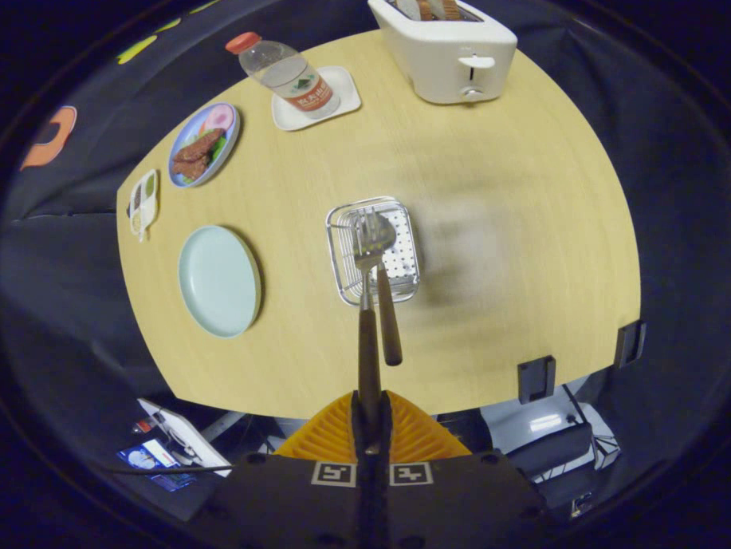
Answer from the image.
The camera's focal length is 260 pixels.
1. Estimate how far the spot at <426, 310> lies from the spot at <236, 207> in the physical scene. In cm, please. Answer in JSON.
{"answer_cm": 34.6}
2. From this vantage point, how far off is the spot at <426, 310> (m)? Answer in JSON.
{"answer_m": 0.312}
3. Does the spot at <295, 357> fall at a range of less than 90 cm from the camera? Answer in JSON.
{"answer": true}
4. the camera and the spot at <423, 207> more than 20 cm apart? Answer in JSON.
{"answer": true}
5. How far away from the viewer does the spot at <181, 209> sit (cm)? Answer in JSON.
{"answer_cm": 41.2}
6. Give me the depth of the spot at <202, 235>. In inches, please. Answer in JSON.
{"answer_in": 14.8}
